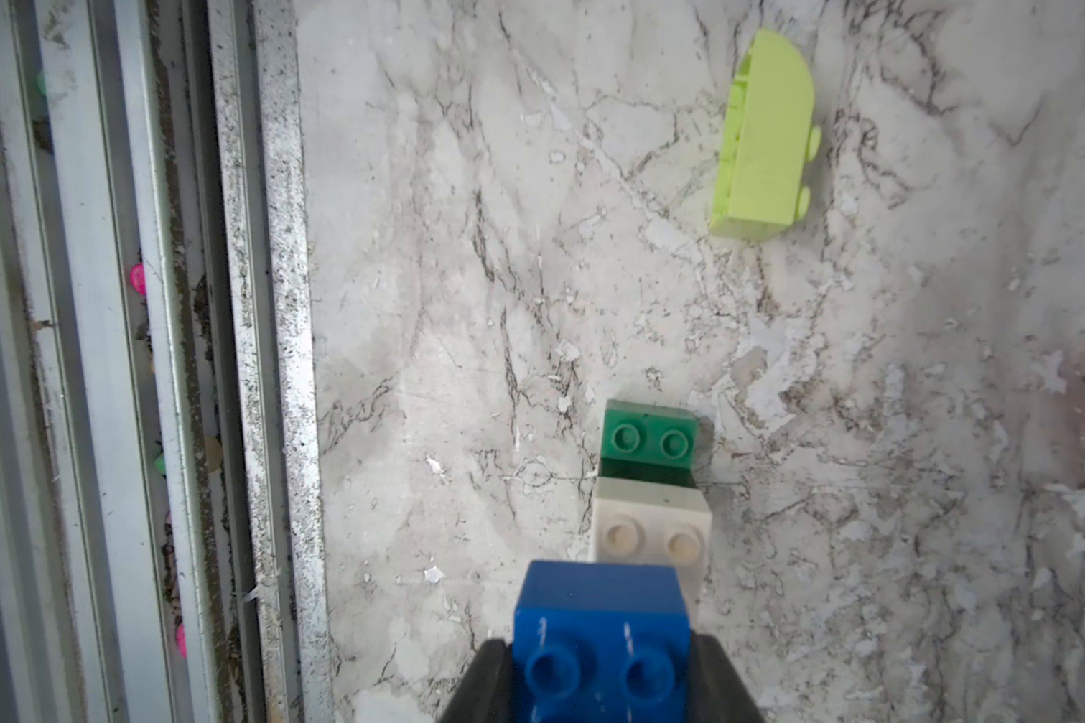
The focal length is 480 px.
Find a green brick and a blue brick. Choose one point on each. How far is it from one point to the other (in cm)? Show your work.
Green brick: at (651, 436), depth ≈ 16.3 cm
Blue brick: at (604, 633), depth ≈ 7.8 cm
Gap in the image plane ≈ 3.0 cm
Depth gap = 16.3 - 7.8 = 8.5 cm
Straight-line distance = sqrt(gap in the image plane^2 + depth gap^2) = sqrt(3.0^2 + 8.5^2) = 9.0 cm
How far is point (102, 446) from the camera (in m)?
0.194
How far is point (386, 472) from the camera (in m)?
0.193
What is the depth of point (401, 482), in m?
0.193
